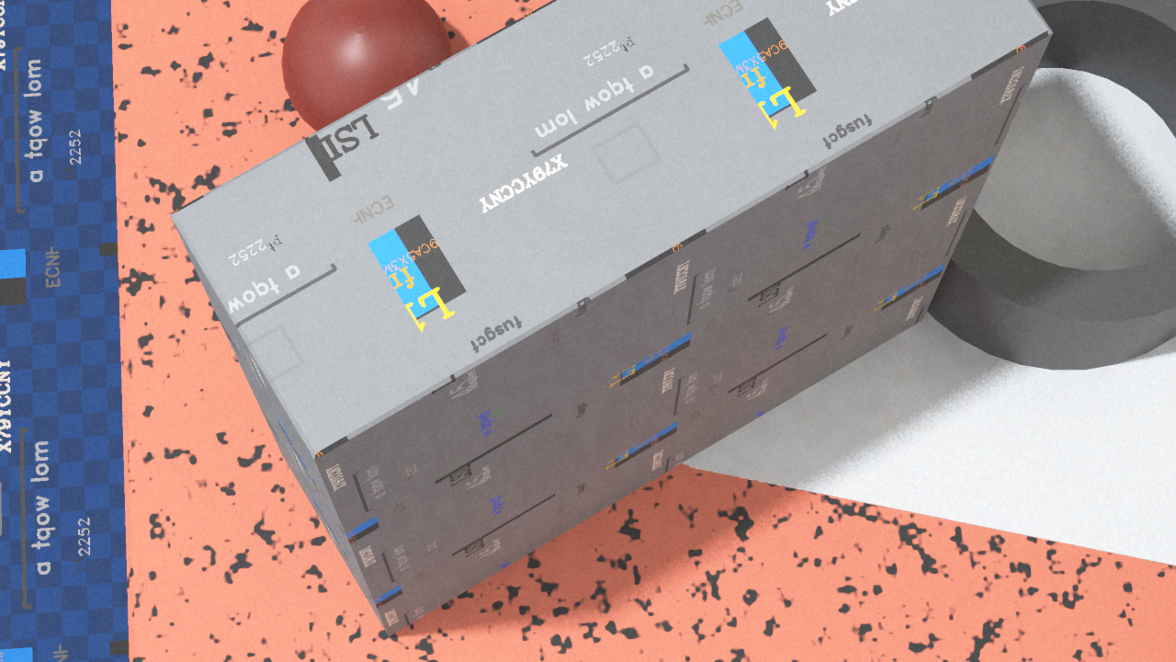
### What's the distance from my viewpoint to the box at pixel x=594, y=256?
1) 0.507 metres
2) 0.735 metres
1

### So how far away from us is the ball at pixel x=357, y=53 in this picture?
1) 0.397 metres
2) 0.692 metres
2

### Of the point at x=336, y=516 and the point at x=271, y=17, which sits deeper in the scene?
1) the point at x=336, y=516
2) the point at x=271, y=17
2

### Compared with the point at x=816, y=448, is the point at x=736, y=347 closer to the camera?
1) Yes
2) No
1

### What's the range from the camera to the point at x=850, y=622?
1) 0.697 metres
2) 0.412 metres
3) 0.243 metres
1

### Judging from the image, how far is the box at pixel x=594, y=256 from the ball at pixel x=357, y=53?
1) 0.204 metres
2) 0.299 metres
1

